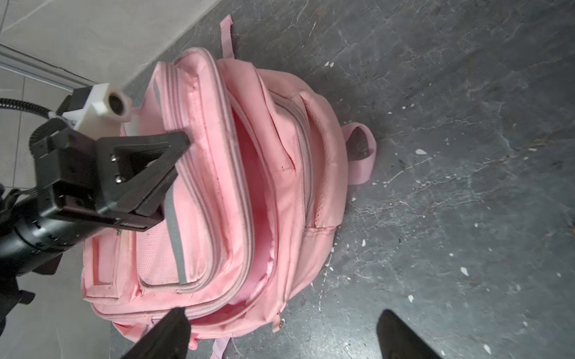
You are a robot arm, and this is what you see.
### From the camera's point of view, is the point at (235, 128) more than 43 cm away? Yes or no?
No

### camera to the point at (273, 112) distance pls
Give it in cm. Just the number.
19.5

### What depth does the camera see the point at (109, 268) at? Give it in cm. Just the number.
28.2

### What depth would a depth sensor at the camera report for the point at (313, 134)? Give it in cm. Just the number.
21.1

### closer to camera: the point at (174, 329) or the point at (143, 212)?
point at (174, 329)

